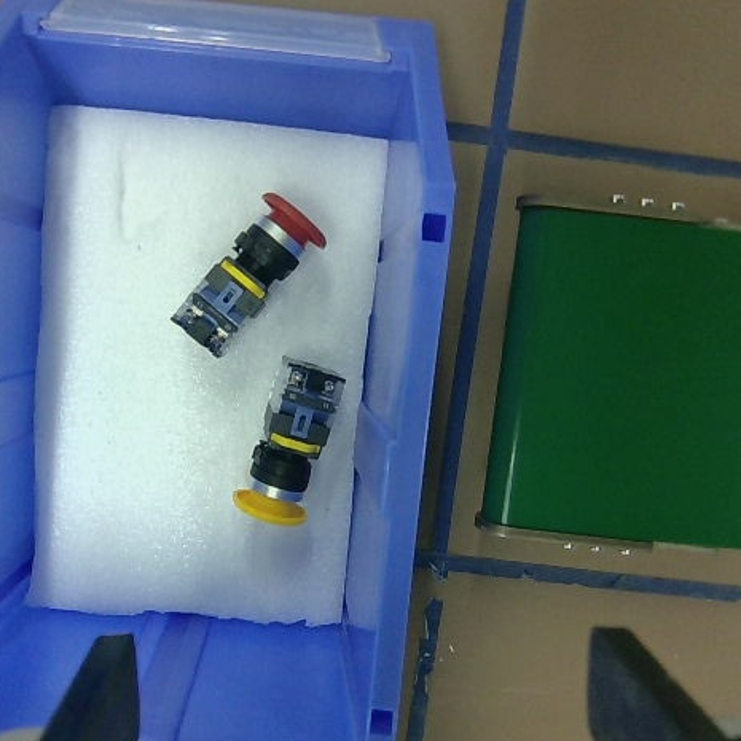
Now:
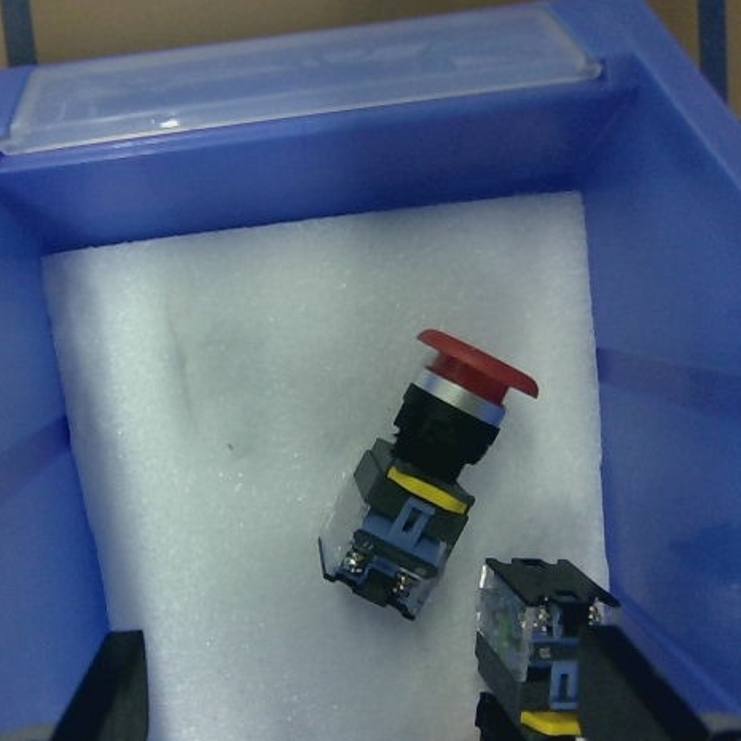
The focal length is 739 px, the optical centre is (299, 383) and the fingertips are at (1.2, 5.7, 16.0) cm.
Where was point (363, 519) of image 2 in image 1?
[201, 289]
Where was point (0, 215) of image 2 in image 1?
[32, 69]
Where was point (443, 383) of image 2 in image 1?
[272, 224]
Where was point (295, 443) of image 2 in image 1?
[180, 254]
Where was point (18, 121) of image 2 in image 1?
[57, 11]
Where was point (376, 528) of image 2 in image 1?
[207, 296]
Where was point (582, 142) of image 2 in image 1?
[384, 104]
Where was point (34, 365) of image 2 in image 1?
[30, 164]
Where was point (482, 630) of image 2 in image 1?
[270, 400]
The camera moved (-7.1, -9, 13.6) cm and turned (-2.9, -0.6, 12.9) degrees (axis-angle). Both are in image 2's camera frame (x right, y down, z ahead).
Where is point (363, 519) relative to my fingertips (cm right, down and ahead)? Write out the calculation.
In image 1: (201, 289)
Lens distortion: small
Without the rotation = (201, 289) rotated by (2.9, 0.6, -12.9) degrees = (185, 275)
Parallax in y = 275 - 519 = -244 px
Pixels from centre = 275 - 383 = -108 px
Depth = (focal length × move down - pixels from centre × move ahead) / parallax = (739 × (-9) - (-108) × 13.6) / (-244) = (-6651 - (-1468.8)) / (-244) = -5182.2 / (-244) = 21.2 cm
Right of the camera = (x - centre x) × depth / focal length = (363 - 299) × 21.2 / 739 = 1.8 cm
Down from the camera = (y - centre y) × depth / focal length = (519 - 383) × 21.2 / 739 = 3.9 cm
From the fingertips = (right, down, depth) - fingertips = (1.8, 3.9, 21.2) - (1.2, 5.7, 16.0) = (0.6, -1.8, 5.2) cm
Is that point where the fingertips would close? no
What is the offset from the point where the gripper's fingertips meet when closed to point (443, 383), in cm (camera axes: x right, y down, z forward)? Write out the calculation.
In image 1: (272, 224)
Lens distortion: small
Without the rotation = (272, 224) rotated by (2.9, 0.6, -12.9) degrees = (240, 194)
Parallax in x = 240 - 443 = -203 px
Pixels from centre = 240 - 299 = -59 px
Depth = (focal length × move right - pixels from centre × move ahead) / parallax = (739 × (-7.1) - (-59) × 13.6) / (-203) = (-5246.9 - (-802.4)) / (-203) = -4444.5 / (-203) = 21.9 cm
Right of the camera = (x - centre x) × depth / focal length = (443 - 299) × 21.9 / 739 = 4.3 cm
Down from the camera = (y - centre y) × depth / focal length = (383 - 383) × 21.9 / 739 = 0.0 cm
From the fingertips = (right, down, depth) - fingertips = (4.3, 0.0, 21.9) - (1.2, 5.7, 16.0) = (3.1, -5.7, 5.9) cm
Is that point where the fingertips would close? no
